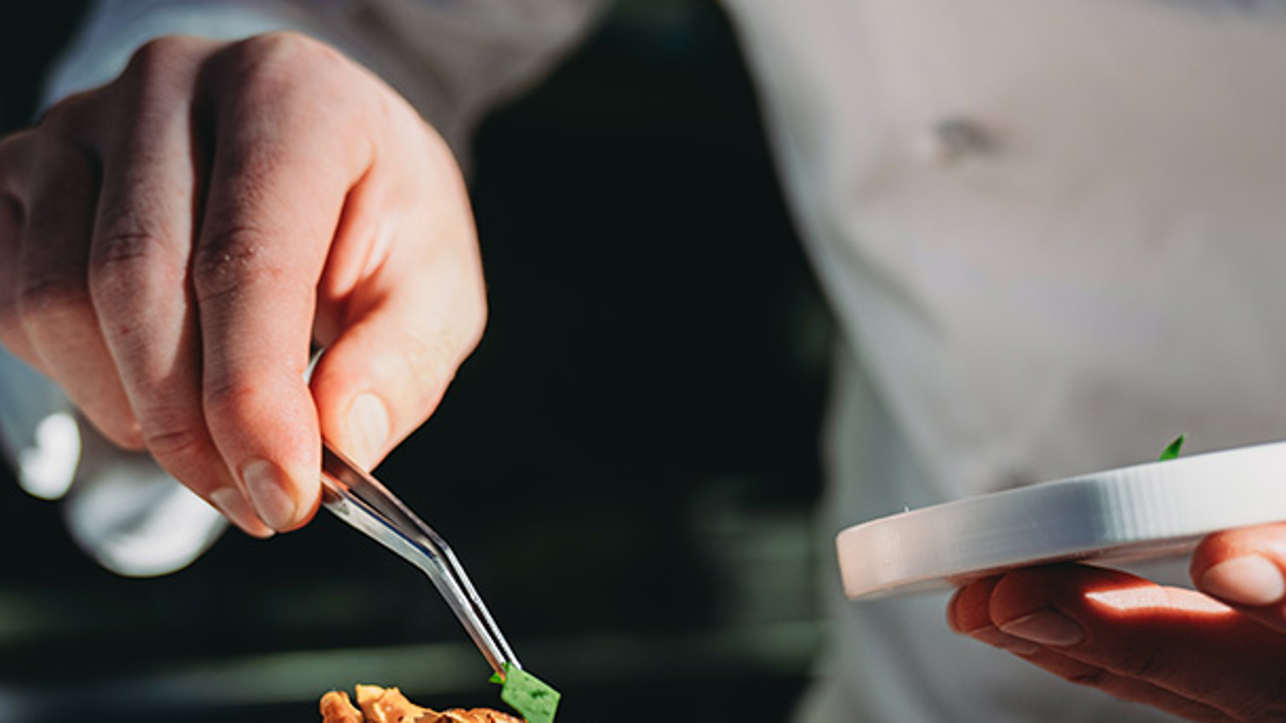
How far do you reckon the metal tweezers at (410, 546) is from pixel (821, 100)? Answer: 24.3 cm
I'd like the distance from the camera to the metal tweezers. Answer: 48.0 cm
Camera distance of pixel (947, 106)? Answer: 63.1 cm
